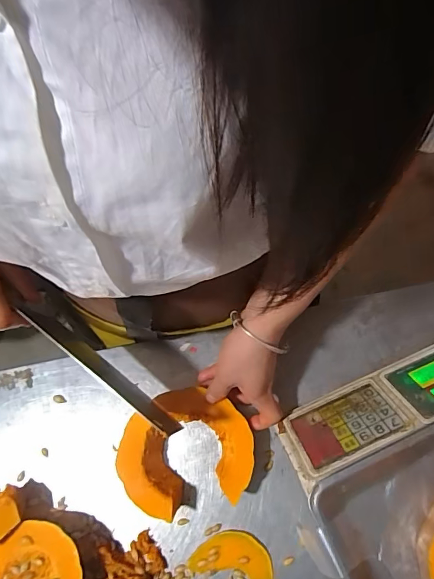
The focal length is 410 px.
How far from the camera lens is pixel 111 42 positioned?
0.170 metres

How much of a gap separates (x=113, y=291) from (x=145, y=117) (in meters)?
0.137

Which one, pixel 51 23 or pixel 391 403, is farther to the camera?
pixel 391 403

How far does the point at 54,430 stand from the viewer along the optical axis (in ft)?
1.578

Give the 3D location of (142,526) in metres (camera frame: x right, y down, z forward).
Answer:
(-0.082, 0.265, 0.432)

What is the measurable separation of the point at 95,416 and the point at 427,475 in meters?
0.364

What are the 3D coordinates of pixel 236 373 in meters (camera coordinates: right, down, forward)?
(0.020, 0.083, 0.383)

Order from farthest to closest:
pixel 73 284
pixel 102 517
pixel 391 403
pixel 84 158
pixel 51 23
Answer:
pixel 102 517
pixel 391 403
pixel 73 284
pixel 84 158
pixel 51 23

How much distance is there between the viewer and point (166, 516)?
0.399 meters

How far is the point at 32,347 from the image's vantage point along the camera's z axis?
1442 mm

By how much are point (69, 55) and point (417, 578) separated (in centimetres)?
42.3

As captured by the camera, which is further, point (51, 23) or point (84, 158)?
point (84, 158)

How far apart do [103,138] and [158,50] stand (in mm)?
40

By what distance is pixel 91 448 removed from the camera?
46.7 centimetres

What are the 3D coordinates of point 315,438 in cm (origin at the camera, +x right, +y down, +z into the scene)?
(10.2, 15.5, 39.2)

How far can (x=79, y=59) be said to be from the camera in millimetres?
171

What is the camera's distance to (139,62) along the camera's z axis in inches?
6.78

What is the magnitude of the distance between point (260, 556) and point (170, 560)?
0.098 metres

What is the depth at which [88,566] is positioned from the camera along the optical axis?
41.3cm

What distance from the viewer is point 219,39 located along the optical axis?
6.72 inches

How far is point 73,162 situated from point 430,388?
386mm

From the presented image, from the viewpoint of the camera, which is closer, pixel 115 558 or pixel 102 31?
pixel 102 31

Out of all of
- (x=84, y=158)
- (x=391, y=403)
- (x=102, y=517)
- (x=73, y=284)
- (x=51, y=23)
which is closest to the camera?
(x=51, y=23)
